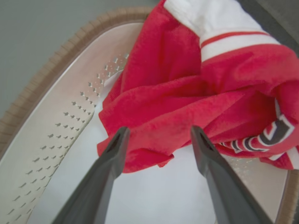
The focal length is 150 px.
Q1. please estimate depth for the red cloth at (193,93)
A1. 12.6 centimetres

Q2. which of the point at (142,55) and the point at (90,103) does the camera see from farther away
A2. The point at (90,103)

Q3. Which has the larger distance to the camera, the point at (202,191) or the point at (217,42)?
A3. The point at (202,191)

